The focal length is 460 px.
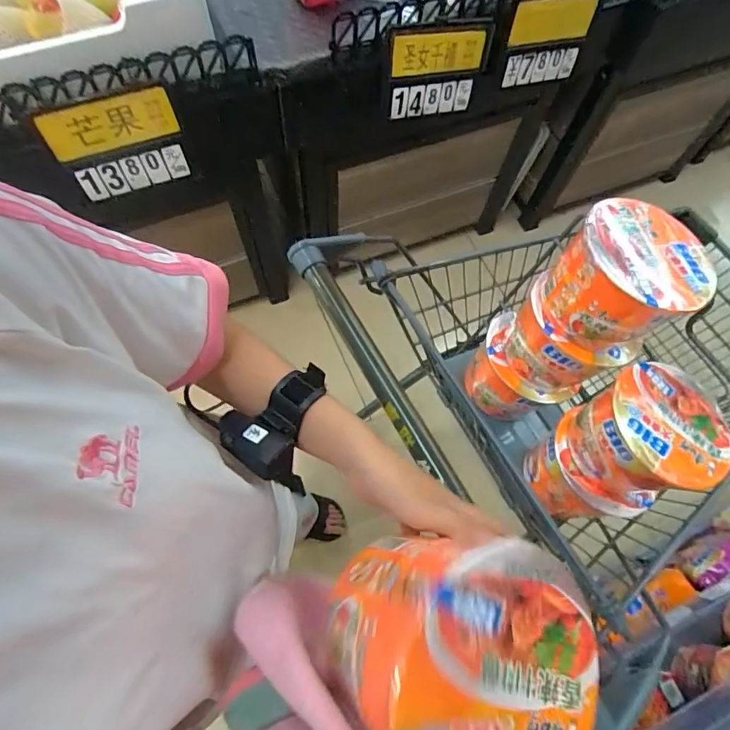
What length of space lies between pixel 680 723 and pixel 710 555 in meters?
0.55

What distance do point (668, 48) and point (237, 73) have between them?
1070 millimetres

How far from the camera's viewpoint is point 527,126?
1.29 metres

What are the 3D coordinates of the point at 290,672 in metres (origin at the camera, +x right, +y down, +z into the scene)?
(-0.047, 0.192, 0.290)

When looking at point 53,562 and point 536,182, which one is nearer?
point 53,562

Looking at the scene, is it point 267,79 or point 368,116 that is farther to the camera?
point 368,116

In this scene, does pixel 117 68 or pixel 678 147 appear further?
pixel 678 147

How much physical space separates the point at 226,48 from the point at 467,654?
88.1 cm

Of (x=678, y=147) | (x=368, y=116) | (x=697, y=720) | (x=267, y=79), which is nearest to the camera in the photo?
(x=697, y=720)

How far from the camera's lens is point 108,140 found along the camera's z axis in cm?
75.4

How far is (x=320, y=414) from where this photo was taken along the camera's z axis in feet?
1.24

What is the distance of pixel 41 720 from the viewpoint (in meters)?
0.20

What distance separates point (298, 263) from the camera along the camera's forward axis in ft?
1.65

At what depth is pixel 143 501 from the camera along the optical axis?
0.813ft

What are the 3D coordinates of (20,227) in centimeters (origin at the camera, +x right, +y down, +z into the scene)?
(-16.4, -6.5, 22.0)

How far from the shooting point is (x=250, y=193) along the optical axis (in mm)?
1048

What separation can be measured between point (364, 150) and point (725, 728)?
1116 millimetres

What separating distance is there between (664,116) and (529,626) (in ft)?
5.76

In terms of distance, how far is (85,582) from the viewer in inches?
8.57

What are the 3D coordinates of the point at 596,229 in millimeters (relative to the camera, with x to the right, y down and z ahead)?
(232, -136, 465)

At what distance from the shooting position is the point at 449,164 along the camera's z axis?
4.090 feet

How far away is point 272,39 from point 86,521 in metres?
0.91

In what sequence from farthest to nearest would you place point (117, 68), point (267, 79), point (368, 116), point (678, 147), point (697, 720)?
point (678, 147) > point (368, 116) > point (267, 79) > point (117, 68) > point (697, 720)
